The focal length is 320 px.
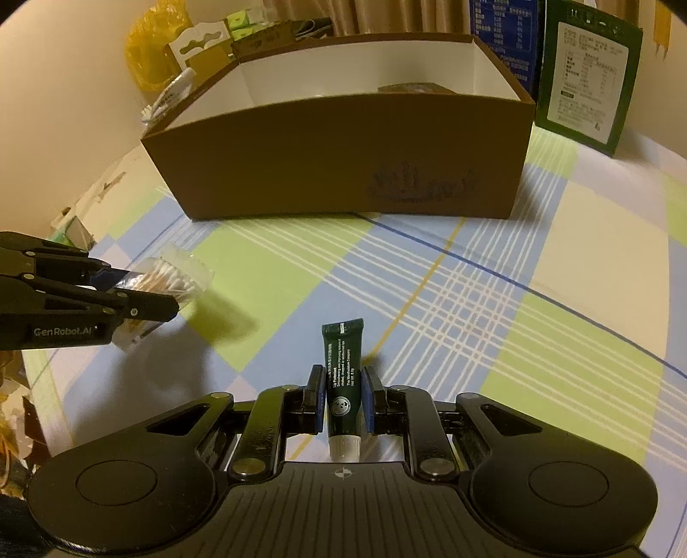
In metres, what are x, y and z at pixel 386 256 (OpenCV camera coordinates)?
(0.036, -0.033, 0.262)

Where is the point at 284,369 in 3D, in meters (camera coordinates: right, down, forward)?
(-0.041, 0.051, 0.219)

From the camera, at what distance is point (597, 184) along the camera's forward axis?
0.27 metres

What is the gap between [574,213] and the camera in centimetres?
25.1

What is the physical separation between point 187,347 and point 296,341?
0.10 meters

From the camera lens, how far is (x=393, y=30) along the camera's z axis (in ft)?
3.62

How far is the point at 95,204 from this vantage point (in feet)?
3.42

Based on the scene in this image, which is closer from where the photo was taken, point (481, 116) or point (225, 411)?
point (225, 411)

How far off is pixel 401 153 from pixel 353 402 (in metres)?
0.18

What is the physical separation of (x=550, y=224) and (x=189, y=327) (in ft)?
1.11

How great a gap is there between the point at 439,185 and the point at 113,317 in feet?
0.82

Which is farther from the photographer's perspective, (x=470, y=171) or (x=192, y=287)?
(x=470, y=171)

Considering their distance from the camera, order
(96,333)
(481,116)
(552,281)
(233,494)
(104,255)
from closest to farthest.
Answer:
(233,494), (96,333), (481,116), (552,281), (104,255)

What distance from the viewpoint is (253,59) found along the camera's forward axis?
0.36 metres

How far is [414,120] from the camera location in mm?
199

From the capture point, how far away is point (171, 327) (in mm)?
255

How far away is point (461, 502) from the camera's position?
46 mm

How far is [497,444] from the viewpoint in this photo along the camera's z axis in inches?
2.38

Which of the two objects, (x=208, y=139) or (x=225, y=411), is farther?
(x=208, y=139)

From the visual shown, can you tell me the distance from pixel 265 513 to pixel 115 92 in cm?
177.3

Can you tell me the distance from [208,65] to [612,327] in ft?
4.30

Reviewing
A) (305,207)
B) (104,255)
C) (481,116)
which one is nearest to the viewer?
(481,116)

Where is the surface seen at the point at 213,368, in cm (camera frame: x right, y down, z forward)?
(-9.9, 5.4, 22.7)
